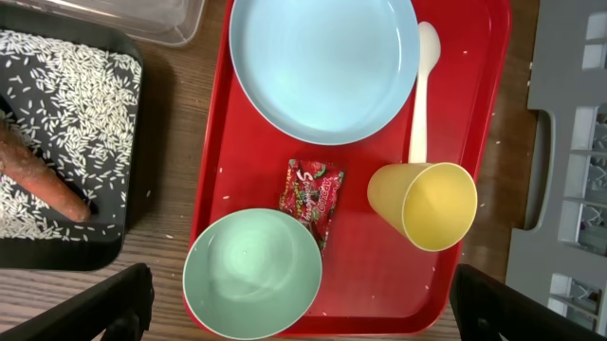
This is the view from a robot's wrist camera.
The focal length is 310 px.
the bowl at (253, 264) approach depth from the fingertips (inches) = 6.5
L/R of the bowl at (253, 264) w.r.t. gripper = left
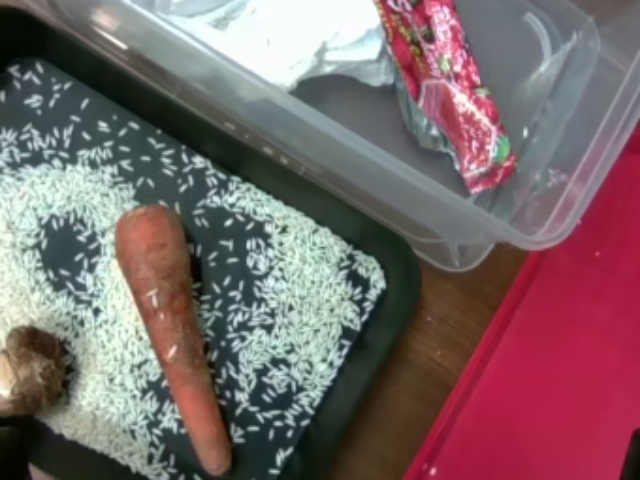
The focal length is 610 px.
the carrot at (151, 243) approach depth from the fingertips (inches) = 8.0
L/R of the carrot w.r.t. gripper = left
